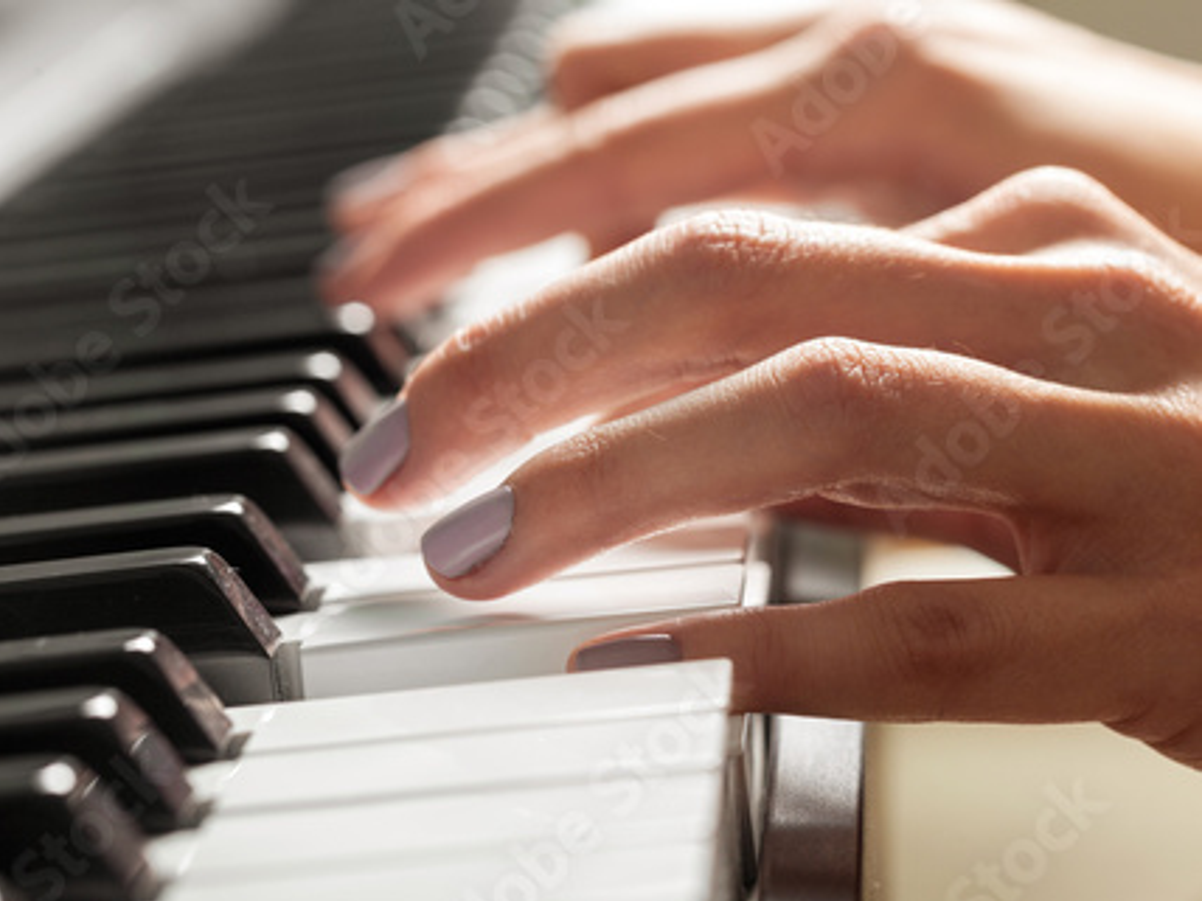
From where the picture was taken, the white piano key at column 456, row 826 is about 223mm away.
